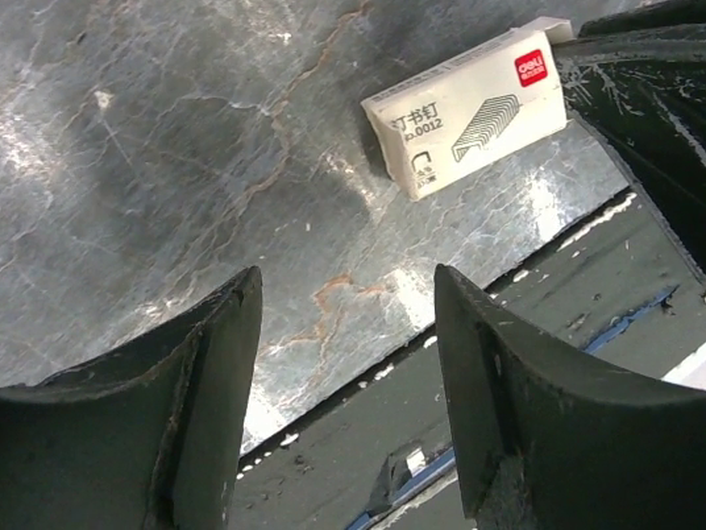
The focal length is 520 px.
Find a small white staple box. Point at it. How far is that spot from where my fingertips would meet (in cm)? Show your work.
Where the fingertips would meet: pixel (346, 283), depth ≈ 14.9 cm
Small white staple box: pixel (478, 107), depth ≈ 14.5 cm
Forward = object depth − fingertip depth = 14.5 − 14.9 = -0.4 cm
Right of the fingertips ≈ 3.7 cm
Down from the fingertips ≈ -5.0 cm
Total distance = √(forward² + right² + down²) = √((-0.4)² + 3.7² + (-5.0)²) = 6.2 cm
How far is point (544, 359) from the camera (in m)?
0.084
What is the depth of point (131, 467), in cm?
6.4
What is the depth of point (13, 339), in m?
0.138
